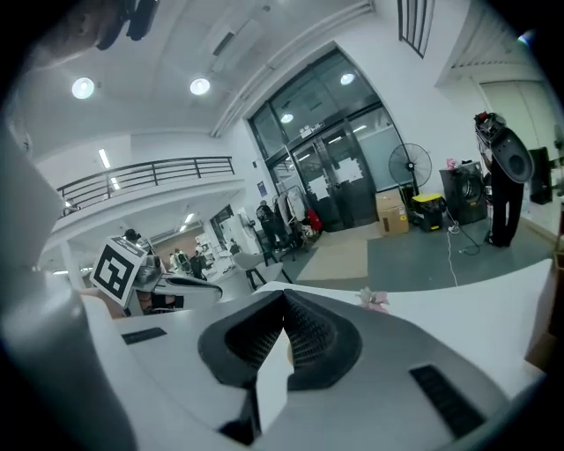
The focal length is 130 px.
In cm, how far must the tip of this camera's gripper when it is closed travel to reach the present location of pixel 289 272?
233.9

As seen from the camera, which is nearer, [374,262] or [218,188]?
[374,262]

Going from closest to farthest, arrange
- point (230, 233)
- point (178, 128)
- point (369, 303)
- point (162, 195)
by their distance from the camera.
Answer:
point (369, 303), point (162, 195), point (178, 128), point (230, 233)

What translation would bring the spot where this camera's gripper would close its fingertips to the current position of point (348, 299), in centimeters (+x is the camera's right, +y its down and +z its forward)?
(21.7, 18.3, 26.1)

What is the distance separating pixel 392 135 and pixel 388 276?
110.14 inches

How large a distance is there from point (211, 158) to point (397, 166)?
5.169 metres

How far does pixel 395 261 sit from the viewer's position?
4.487 feet

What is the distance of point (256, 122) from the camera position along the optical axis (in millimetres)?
3826

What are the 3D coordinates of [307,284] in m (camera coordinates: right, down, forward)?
(0.357, 0.833, 1.768)

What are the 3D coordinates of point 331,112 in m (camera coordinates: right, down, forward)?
(1.179, -2.704, 2.526)

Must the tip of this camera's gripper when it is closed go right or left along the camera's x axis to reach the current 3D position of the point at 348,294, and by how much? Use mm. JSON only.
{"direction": "right", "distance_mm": 226}

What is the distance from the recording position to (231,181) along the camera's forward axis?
13.491 ft

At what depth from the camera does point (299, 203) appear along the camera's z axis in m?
3.411

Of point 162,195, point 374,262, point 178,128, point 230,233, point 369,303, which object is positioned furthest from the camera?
point 230,233

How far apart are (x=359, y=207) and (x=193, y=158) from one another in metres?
4.885

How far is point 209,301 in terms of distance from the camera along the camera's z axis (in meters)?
0.178

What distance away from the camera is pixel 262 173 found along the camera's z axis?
3.860 meters

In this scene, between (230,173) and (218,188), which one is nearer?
(218,188)

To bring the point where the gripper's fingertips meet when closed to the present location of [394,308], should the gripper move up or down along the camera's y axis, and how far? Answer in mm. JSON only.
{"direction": "down", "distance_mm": 165}

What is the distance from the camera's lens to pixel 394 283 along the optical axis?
109.2 cm

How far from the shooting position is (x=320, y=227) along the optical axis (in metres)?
3.230

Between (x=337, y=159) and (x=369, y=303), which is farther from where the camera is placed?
(x=337, y=159)

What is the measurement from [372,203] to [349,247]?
130.1 centimetres

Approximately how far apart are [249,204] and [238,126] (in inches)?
109.07

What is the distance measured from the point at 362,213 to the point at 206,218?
6072 mm

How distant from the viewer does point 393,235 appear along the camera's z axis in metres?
1.912

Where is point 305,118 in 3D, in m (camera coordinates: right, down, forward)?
(0.601, -2.814, 2.947)
